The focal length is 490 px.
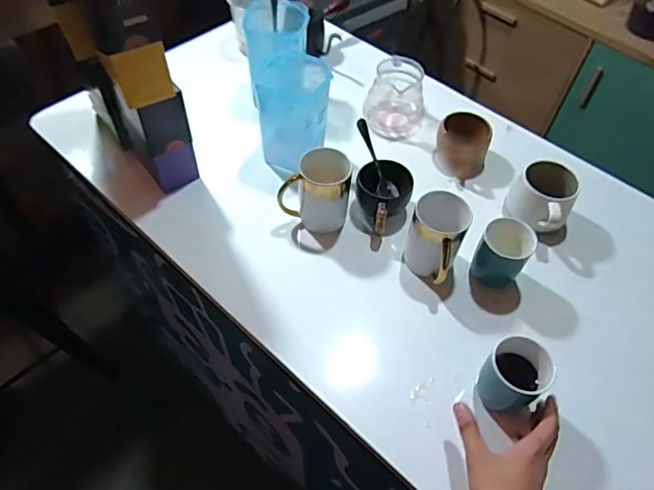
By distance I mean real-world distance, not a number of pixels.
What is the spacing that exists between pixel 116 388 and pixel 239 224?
0.978m

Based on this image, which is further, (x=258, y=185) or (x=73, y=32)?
(x=258, y=185)

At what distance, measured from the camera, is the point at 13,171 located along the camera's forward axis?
1.537m

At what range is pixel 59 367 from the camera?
141.6cm

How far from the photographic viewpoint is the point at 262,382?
0.731 metres

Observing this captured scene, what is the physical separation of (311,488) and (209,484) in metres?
0.268

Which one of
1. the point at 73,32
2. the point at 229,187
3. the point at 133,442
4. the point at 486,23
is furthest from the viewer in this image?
the point at 486,23

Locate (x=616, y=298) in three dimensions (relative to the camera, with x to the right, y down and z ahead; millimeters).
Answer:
(529, 97, 900)

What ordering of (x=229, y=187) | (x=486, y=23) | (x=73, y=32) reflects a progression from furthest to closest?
(x=486, y=23) > (x=229, y=187) > (x=73, y=32)

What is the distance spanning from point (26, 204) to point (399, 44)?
1.304 metres

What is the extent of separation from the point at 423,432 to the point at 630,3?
1336mm

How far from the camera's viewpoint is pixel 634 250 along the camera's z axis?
34.22 inches

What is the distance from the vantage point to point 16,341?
167.9 centimetres

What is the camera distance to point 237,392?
38.45 inches

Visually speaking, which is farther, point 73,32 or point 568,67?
point 568,67

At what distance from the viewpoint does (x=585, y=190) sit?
89.0 cm

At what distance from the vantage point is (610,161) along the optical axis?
4.959 ft

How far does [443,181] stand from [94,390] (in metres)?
1.181

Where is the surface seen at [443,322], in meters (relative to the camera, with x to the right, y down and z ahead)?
(0.149, 0.100, 0.629)

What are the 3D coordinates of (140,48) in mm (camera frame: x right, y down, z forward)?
(-208, -220, 550)

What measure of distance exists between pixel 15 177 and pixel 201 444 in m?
1.013

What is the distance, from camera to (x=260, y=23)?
0.763 metres

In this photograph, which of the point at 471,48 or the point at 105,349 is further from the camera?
the point at 471,48
